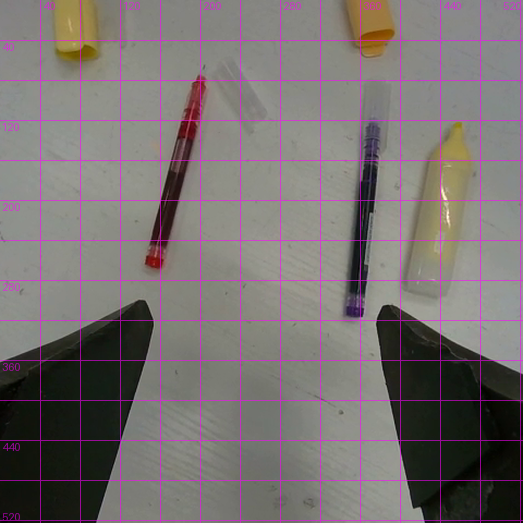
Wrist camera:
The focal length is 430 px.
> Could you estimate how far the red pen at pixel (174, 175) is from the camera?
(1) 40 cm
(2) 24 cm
(2)
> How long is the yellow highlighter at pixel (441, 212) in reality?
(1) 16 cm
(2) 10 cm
(2)
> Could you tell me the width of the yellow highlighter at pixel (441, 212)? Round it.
2 cm.
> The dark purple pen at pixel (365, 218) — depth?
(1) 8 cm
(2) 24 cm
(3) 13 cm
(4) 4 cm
(2)
